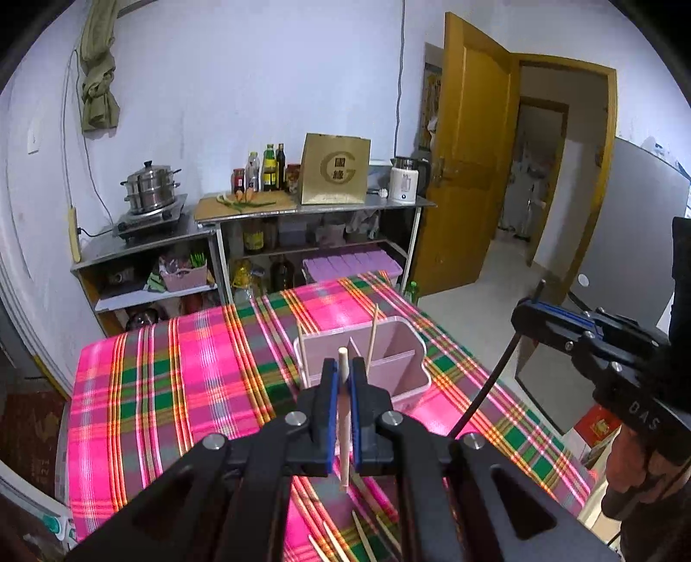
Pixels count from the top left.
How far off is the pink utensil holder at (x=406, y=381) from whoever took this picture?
13.3 in
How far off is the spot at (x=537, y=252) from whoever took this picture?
96.8 in
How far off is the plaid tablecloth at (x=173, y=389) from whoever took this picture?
14.3 in
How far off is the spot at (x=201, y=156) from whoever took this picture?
44.3 in
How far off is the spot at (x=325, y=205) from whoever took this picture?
44.5 in
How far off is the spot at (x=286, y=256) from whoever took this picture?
62.7 in
